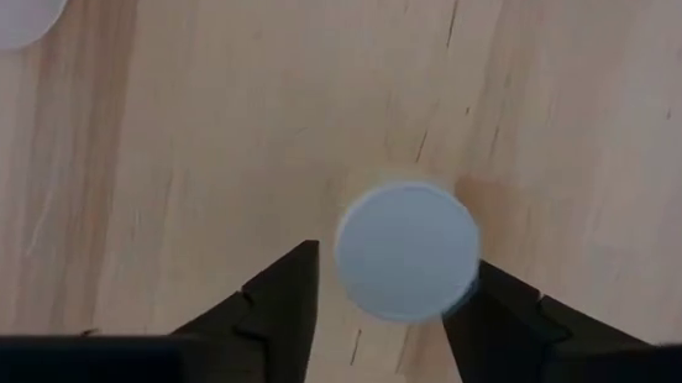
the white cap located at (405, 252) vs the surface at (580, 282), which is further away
The surface at (580, 282) is more distant.
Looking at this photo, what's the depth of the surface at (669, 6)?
About 127 mm.
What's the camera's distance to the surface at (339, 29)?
Roughly 126 mm.
